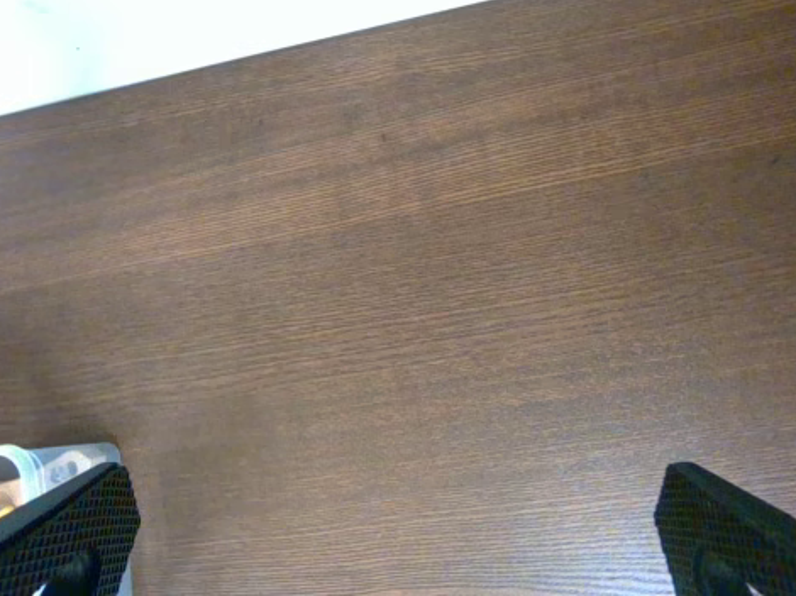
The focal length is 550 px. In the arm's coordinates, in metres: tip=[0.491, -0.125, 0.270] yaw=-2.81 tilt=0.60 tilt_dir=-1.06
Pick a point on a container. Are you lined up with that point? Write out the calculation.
Container: pixel (53, 469)
Going straight down, the gripper lands at: (441, 406)
Gap right in the picture ≈ -0.239 m
Gap up in the picture ≈ -0.038 m
Picture right, in the arm's axes = (cos(yaw), sin(yaw)) = (cos(-2.81), sin(-2.81)) = (-0.946, -0.326)
Picture up, in the arm's axes = (-sin(yaw), cos(yaw)) = (0.326, -0.946)
Move = gap right × picture right + gap up × picture up = -0.239 × (-0.946, -0.326) + (-0.038) × (0.326, -0.946) = (0.214, 0.114) m
New position = tip + move = (0.491, -0.125) + (0.214, 0.114) = (0.705, -0.011) m
Length of the move = √(0.214² + 0.114²) = 0.242 m
Lined up (within 0.02 m)? 0.242 ≥ 0.02, so no
